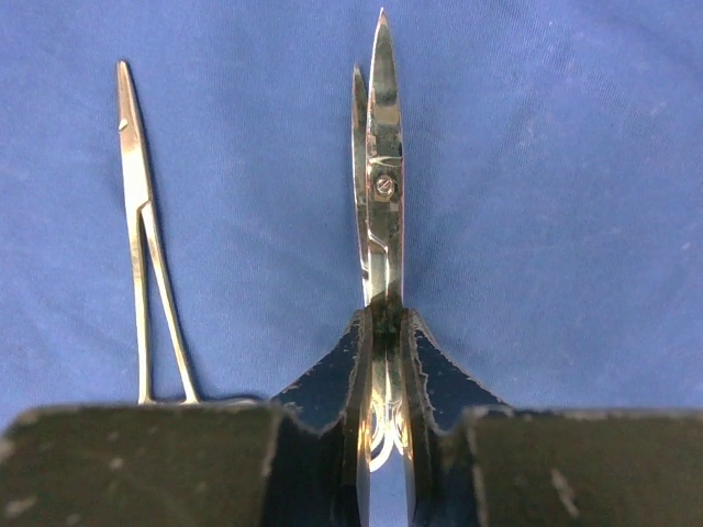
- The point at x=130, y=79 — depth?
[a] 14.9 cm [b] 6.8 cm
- [a]
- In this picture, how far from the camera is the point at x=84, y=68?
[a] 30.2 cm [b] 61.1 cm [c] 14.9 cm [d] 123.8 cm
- [c]
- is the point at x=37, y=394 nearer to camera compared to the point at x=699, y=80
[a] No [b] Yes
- [a]
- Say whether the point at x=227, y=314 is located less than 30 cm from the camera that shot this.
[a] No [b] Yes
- [b]
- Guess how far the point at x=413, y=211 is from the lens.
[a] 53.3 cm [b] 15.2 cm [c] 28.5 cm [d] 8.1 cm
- [b]
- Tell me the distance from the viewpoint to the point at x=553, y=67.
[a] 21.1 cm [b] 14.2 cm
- [b]
